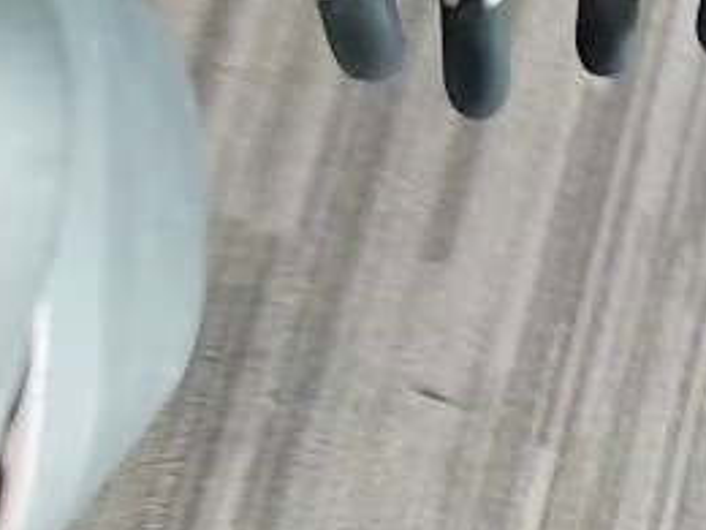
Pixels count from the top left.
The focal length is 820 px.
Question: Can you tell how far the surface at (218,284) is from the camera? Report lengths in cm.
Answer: Approx. 60.1 centimeters.

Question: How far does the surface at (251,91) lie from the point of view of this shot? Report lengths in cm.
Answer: Approx. 59.8 centimeters.

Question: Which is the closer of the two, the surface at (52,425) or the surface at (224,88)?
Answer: The surface at (52,425).

